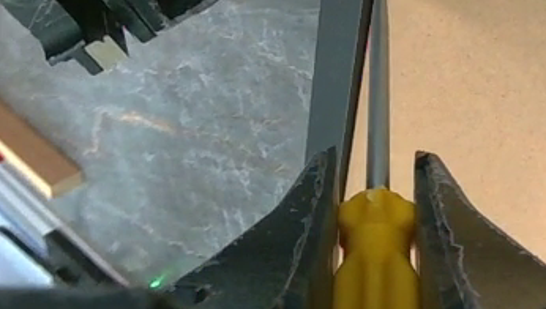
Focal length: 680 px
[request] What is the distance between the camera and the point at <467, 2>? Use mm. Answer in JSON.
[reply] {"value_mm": 190}
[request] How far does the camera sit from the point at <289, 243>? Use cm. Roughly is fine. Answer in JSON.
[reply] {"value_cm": 9}
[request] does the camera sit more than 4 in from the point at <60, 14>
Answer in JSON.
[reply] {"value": true}
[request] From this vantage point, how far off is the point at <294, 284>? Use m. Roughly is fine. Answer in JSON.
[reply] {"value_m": 0.08}
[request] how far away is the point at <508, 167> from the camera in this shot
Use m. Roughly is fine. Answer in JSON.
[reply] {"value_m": 0.21}
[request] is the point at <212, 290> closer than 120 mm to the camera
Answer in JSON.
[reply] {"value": true}
